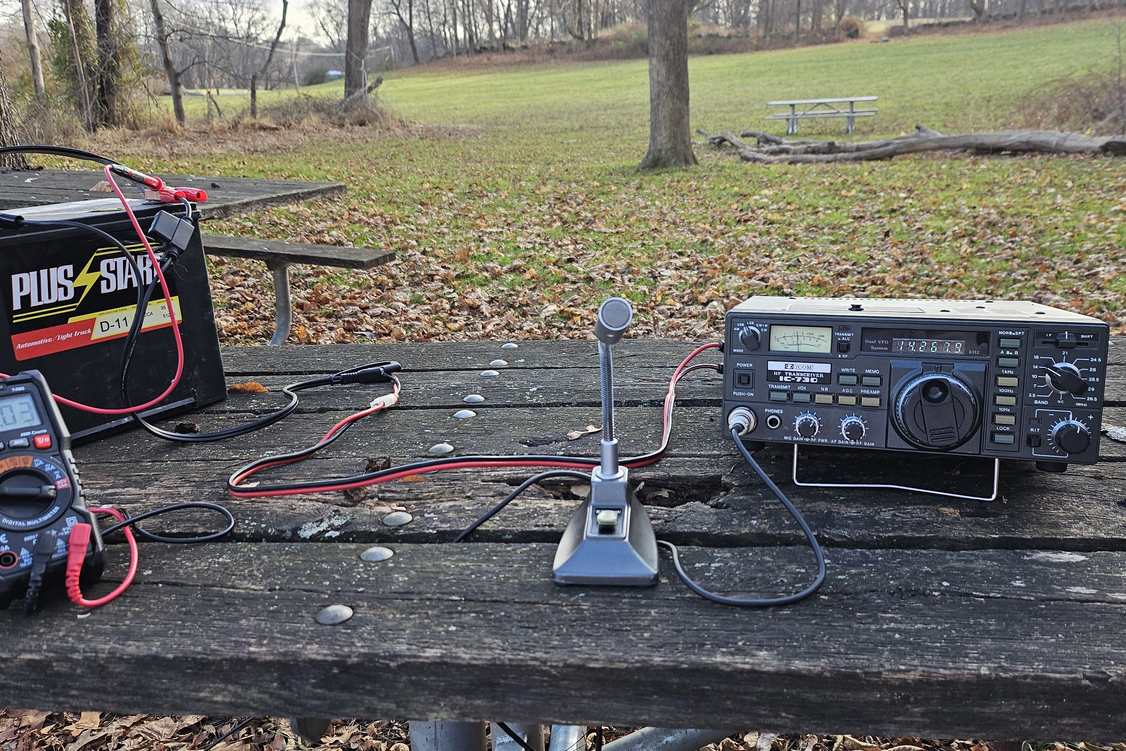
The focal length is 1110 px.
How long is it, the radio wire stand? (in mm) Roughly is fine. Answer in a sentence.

Tip to tip, the radio wire stand measures about 133 millimeters.

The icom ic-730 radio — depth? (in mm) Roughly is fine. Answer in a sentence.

From where the picture was taken, the icom ic-730 radio is about 712 millimeters away.

